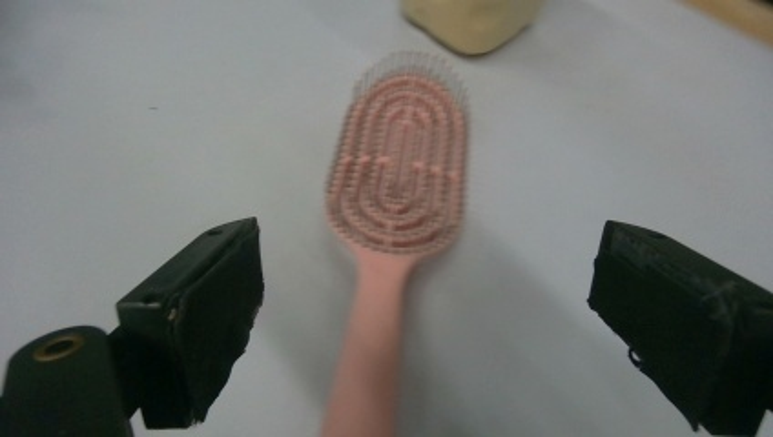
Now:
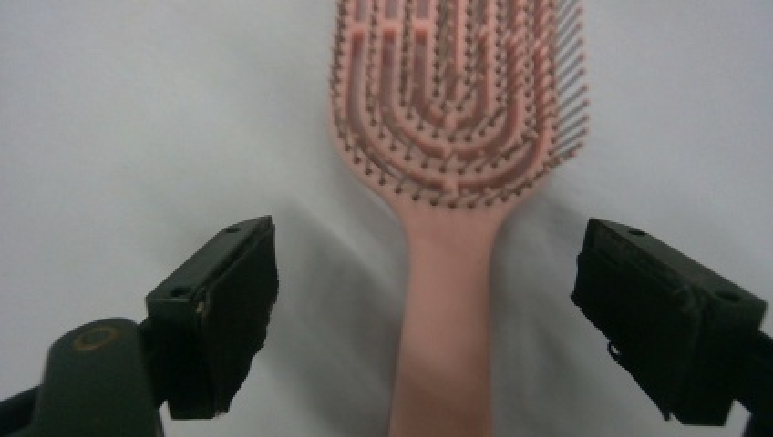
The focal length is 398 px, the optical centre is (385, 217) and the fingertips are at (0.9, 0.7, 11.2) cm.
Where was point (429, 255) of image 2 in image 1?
[367, 279]
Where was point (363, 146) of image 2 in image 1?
[341, 219]
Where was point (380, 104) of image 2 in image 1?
[354, 199]
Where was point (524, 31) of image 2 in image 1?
[443, 166]
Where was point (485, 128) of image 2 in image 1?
[413, 214]
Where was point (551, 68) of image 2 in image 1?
[460, 187]
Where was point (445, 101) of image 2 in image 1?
[391, 199]
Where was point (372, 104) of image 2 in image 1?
[350, 198]
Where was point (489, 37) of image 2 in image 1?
[422, 168]
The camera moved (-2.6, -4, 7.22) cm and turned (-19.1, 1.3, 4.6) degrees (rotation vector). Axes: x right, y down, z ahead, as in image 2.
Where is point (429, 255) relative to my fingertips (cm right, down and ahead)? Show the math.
In image 1: (367, 279)
Lens distortion: small
With the camera's turn undone = (367, 279) rotated by (19.1, -1.3, -4.6) degrees = (357, 147)
Disparity in y = 147 - 255 = -108 px
Pixels from centre = 147 - 217 = -70 px
Depth = (focal length * move down - pixels from centre * move ahead) / disparity = (398 * (-4) - (-70) * 7.22) / (-108) = (-1592 - (-505.4)) / (-108) = -1086.6 / (-108) = 10.1 cm
Right of the camera = (x - centre x) * depth / focal length = (429 - 385) * 10.1 / 398 = 1.1 cm
Down from the camera = (y - centre y) * depth / focal length = (255 - 217) * 10.1 / 398 = 1.0 cm
From the fingertips = (right, down, depth) - fingertips = (1.1, 1.0, 10.1) - (0.9, 0.7, 11.2) = (0.2, 0.3, -1.1) cm
Between the fingers? yes
